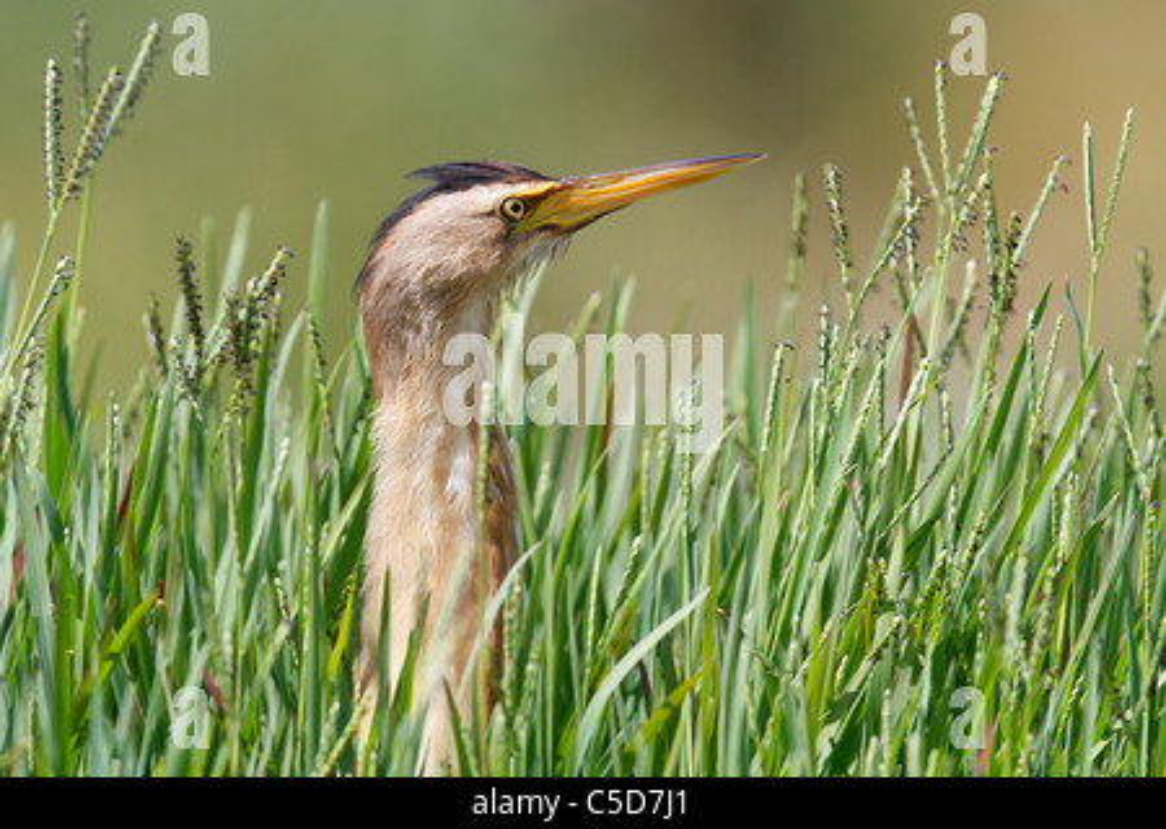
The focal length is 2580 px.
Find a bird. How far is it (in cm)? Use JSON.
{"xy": [434, 449], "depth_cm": 54.4}
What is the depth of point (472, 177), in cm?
59.5
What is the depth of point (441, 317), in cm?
57.4
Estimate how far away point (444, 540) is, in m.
0.54
